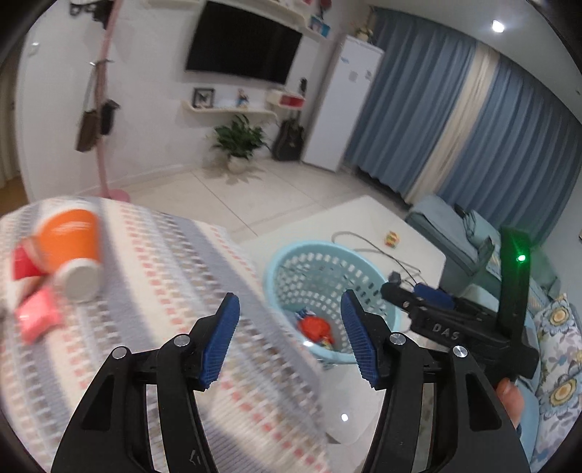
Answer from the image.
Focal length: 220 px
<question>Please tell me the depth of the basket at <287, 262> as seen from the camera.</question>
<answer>44.9 cm</answer>
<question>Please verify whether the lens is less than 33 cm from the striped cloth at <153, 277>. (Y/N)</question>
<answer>Y</answer>
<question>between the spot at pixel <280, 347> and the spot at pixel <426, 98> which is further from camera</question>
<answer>the spot at pixel <426, 98></answer>
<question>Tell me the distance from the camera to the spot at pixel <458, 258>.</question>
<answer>131.7 cm</answer>
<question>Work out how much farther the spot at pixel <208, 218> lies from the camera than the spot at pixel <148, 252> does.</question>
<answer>120.7 cm</answer>
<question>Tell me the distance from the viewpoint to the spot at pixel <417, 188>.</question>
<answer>228.5 cm</answer>
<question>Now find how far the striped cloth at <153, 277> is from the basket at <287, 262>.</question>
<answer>28.5 cm</answer>
